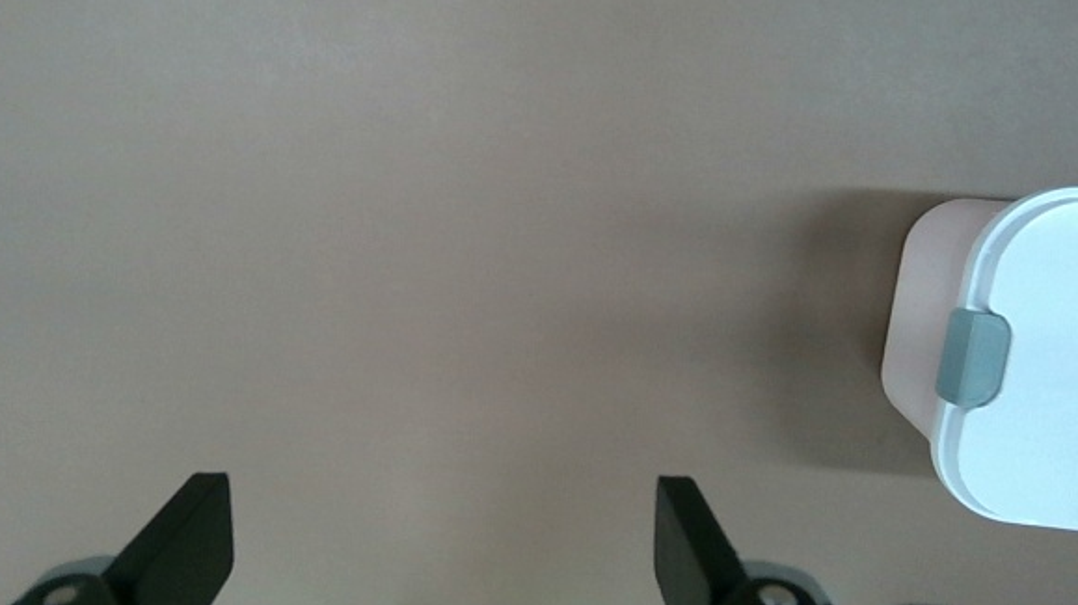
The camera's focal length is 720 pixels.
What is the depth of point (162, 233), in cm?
64.2
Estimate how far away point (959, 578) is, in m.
0.67
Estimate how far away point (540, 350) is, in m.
0.65
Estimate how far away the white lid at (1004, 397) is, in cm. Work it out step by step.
Actual span ≈ 21.6 cm
Endpoints: (1004, 211), (1004, 520)
Span in pixels = 520 − 211 = 309 px
Depth = focal length × actual span / span in pixels = 720 × 21.6 / 309 = 50.3 cm
